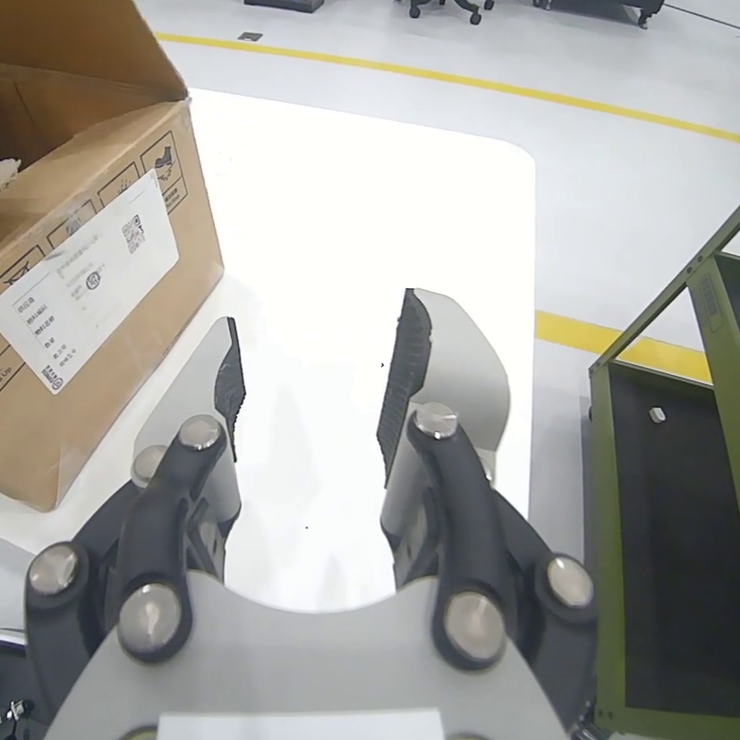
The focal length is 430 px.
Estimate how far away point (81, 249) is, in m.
0.231
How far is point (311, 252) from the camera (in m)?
0.425
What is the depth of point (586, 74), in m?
2.195
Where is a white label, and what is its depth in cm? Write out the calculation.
Location: (87, 293)
Edges: (18, 353), (170, 223)
Size in pixels = √((170 − 18)² + (353 − 223)²) = 200 px
Physical size ≈ 12.4 cm
Distance from the camera = focal length × physical size ÷ size in pixels = 430 × 12.4 ÷ 200 = 26.7 cm
